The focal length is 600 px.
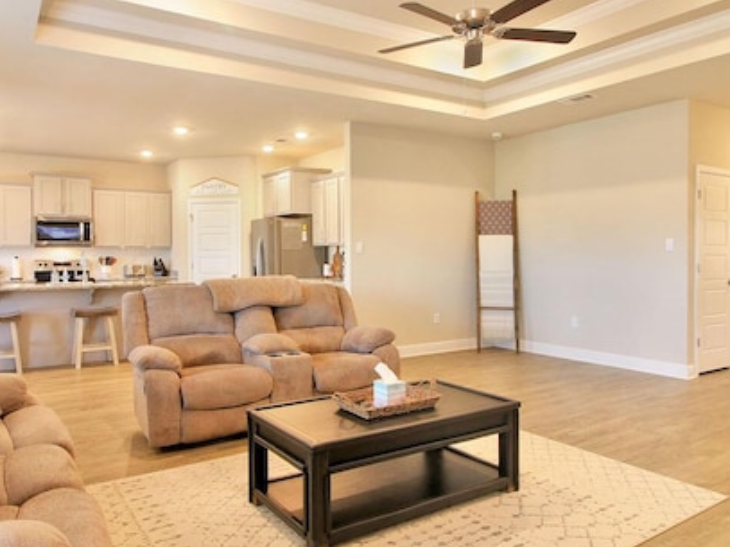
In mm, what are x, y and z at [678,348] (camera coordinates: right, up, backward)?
(3038, -733, -5787)

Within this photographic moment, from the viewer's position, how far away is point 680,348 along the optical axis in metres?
5.77

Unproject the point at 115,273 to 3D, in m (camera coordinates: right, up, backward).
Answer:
(-3.86, -0.01, -9.33)

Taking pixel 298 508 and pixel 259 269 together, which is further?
pixel 259 269

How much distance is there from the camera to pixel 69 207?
869 centimetres

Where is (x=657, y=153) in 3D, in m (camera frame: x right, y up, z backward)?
(2.90, 1.19, -5.99)

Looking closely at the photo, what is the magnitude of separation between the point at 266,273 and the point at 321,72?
130 inches

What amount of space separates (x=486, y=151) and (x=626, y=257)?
234 cm

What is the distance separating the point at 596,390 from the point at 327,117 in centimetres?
381

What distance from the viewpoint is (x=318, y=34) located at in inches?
197

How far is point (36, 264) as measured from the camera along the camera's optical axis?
8.65 m

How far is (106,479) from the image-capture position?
3.24 metres

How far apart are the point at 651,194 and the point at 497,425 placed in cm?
412

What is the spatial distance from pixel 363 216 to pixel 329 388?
295cm

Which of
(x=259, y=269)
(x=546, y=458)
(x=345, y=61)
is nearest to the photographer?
(x=546, y=458)

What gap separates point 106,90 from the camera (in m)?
5.37

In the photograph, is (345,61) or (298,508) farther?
(345,61)

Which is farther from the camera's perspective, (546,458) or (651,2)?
(651,2)

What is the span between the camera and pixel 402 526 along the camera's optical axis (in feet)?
8.57

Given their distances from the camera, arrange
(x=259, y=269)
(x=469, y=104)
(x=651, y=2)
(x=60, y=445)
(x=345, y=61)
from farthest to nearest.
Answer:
(x=259, y=269) > (x=469, y=104) > (x=345, y=61) > (x=651, y=2) > (x=60, y=445)

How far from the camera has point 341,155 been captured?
8.52 m

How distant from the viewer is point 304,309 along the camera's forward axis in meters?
4.82

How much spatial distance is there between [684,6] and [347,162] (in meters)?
3.46
